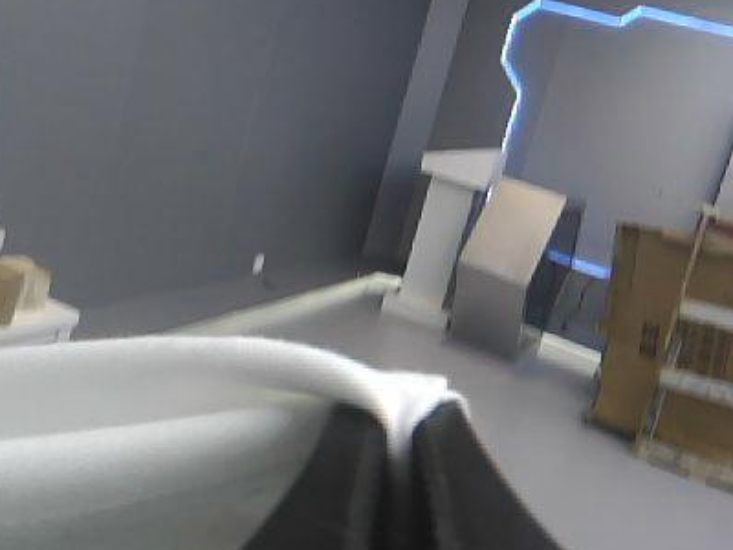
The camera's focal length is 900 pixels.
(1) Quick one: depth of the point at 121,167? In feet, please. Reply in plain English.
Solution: It's roughly 11.6 feet from the lens.
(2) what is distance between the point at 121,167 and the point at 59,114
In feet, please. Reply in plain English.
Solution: About 1.4 feet, straight-line.
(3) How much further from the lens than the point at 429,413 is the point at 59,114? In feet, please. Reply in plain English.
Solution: 10.0 feet.
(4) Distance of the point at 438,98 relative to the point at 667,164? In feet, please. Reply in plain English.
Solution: Around 4.9 feet, point to point.
